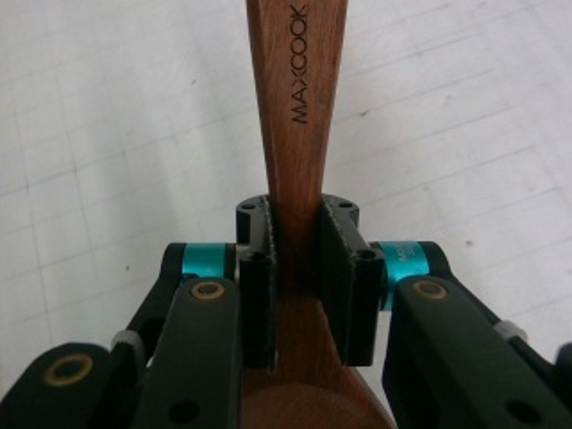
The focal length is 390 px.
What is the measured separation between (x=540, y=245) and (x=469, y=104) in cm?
6.5

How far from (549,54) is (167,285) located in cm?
19.3

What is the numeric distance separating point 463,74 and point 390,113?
0.125ft

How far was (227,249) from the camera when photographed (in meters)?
0.082

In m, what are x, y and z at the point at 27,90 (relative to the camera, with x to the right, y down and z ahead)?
(-0.127, -0.061, 0.181)

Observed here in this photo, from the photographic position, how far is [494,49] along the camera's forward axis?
0.181 m

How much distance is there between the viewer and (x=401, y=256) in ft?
0.264

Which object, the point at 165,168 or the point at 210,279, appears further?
the point at 165,168

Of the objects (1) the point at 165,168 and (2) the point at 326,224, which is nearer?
(2) the point at 326,224

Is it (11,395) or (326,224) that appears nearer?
(11,395)

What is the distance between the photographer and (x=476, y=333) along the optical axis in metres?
0.061

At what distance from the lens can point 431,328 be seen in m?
0.062

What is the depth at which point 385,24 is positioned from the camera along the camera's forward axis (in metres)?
0.186

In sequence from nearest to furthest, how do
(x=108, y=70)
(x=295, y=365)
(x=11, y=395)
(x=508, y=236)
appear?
(x=11, y=395) → (x=295, y=365) → (x=508, y=236) → (x=108, y=70)

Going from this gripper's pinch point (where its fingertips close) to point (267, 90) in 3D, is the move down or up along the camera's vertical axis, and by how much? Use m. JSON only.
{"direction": "up", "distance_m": 0.032}

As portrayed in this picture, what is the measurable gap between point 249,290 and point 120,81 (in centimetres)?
15.1

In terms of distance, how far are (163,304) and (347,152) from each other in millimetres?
117

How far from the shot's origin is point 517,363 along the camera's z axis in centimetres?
5.5

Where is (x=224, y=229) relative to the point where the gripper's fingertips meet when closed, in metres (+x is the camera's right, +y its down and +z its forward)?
(-0.025, 0.000, 0.048)

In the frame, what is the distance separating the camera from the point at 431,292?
0.071m

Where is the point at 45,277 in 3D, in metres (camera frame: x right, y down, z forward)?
(-0.102, 0.027, 0.156)

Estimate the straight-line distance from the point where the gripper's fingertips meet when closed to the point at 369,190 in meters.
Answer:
0.065

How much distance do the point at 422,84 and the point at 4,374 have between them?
214 mm

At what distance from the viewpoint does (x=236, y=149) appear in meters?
0.170

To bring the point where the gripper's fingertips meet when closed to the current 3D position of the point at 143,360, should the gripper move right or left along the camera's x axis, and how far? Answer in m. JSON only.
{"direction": "left", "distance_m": 0.023}

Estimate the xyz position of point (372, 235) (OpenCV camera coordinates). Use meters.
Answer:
(0.034, 0.008, 0.159)

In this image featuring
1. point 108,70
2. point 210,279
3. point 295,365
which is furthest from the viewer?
point 108,70
